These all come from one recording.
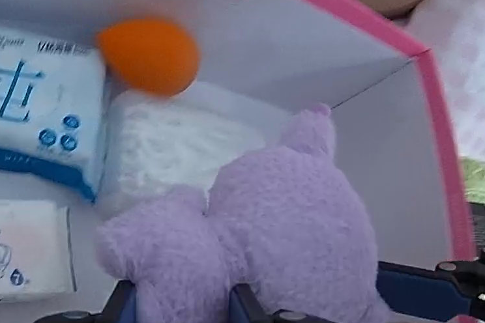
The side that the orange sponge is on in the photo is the left.
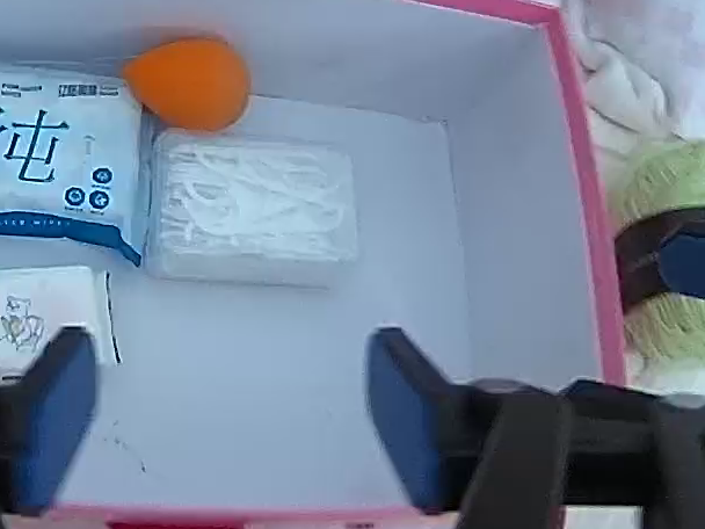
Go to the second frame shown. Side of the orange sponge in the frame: left.
